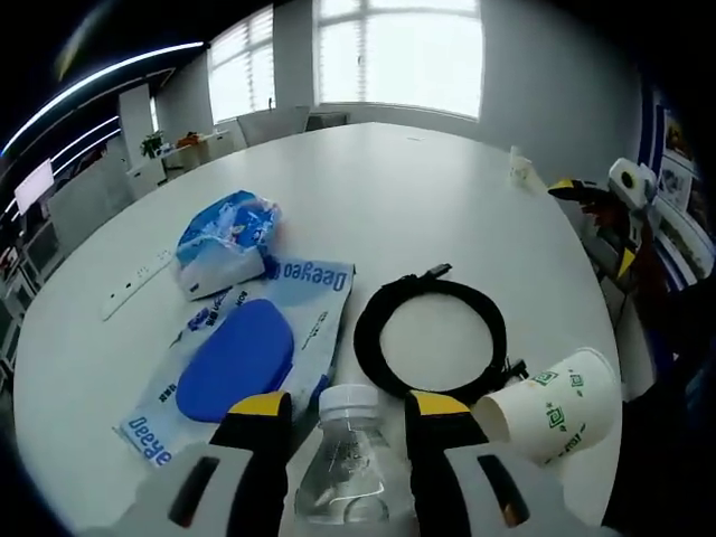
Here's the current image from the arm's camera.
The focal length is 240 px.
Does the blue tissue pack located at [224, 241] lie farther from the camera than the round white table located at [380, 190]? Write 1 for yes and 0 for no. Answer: 0
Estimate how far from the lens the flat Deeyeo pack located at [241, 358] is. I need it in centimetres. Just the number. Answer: 14.3
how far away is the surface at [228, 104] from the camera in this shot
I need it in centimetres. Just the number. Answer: 259.9
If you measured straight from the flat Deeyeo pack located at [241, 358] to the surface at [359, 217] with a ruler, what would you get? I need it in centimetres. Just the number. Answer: 24.3
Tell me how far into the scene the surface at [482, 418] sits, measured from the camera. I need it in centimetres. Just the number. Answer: 10.2
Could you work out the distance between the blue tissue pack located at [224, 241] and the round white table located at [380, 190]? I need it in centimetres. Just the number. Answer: 29.4
